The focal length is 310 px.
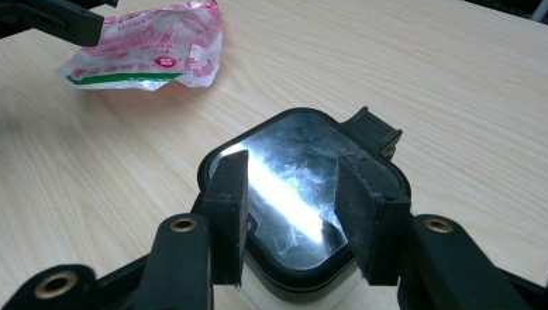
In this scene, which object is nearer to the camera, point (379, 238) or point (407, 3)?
point (379, 238)

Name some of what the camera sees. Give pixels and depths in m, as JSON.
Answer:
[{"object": "bag", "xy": [152, 44], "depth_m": 0.311}]

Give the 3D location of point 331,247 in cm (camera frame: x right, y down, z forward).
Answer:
(2.1, 3.3, 11.1)

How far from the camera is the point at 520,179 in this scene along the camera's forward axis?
0.23 meters

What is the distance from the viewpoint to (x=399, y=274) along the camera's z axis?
0.08 m

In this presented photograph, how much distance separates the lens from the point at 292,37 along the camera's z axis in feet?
1.21

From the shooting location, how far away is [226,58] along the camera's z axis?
342 mm

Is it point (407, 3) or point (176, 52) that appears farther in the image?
point (407, 3)

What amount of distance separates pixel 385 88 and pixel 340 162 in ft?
0.78

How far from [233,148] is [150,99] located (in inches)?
7.56

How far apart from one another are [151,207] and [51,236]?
68mm

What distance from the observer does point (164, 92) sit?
0.30 meters

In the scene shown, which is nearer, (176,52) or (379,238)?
(379,238)

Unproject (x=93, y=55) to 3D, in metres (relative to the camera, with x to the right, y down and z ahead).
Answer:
(-0.181, -0.100, 0.301)

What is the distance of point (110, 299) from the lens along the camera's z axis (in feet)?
0.21

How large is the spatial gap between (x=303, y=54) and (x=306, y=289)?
0.951 ft

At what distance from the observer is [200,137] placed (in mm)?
263

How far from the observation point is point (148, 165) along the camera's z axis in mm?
243
